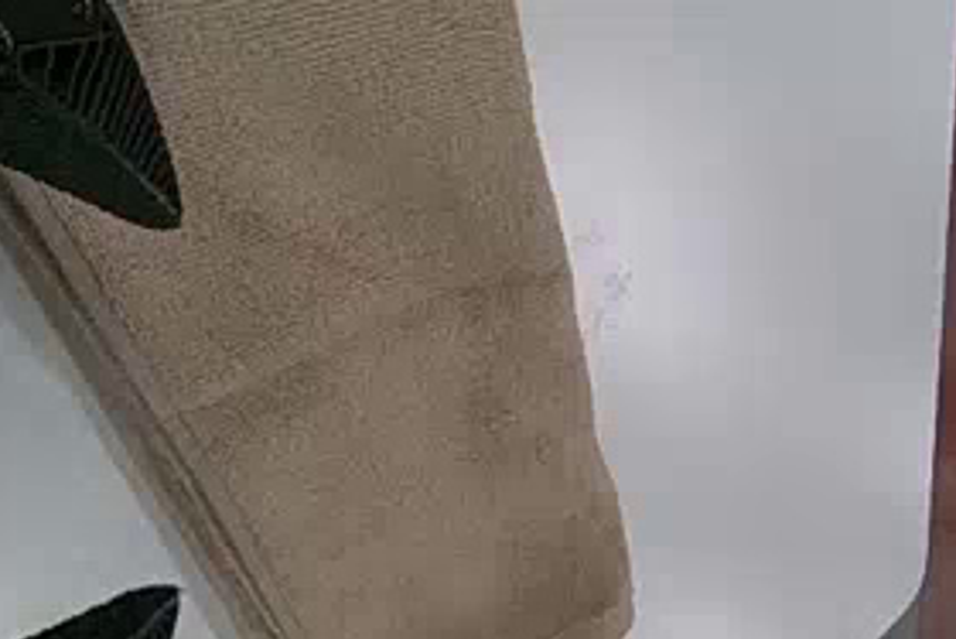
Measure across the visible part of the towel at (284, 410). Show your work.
True span ≈ 18.2 cm
Edge pixels: (120, 444), (581, 349)
Apparent span = √((581 − 120)² + (444 − 349)²) = 471 px
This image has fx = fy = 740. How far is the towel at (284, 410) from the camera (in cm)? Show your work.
Depth = focal length × true span / apparent span = 740 × 18.2 / 471 = 28.6 cm
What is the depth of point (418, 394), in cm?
29.0
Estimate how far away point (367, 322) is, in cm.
26.8
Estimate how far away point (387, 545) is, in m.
0.31
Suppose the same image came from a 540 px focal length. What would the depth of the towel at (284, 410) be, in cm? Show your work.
Depth = focal length × true span / apparent span = 540 × 18.2 / 471 = 20.9 cm
